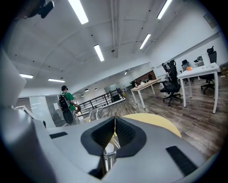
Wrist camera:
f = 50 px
Prompt: Let me know how far beyond the spot at pixel (91,61) the spot at pixel (110,80) sits along the viewing direction. Use feet.
Response: 5.3 feet.

Prompt: Which of the spot at pixel (64,83) and the spot at pixel (157,66) is at the front, depth-wise?
Response: The spot at pixel (157,66).

Prompt: Does the spot at pixel (74,85) appear closer to the camera than the spot at pixel (89,46) in this picture?
Response: No.

Prompt: From this vantage point, how far off is the spot at pixel (105,68)? Use feet.
Response: 13.2 feet.

Prompt: Find the real distance, not the image one, between the spot at pixel (74,85) and the spot at pixel (64,83). Use feet.
Response: 4.2 feet.

